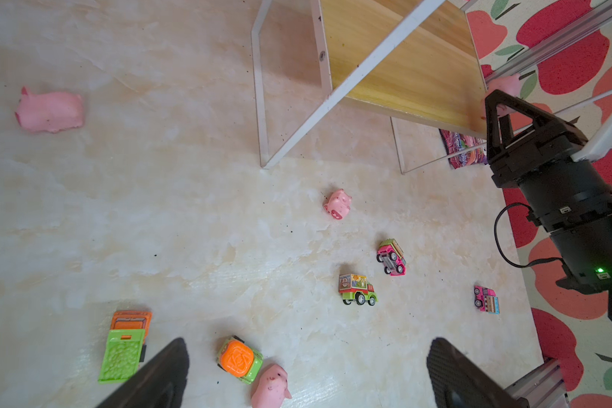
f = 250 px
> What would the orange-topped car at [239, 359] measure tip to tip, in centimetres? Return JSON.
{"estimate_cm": 4.5}
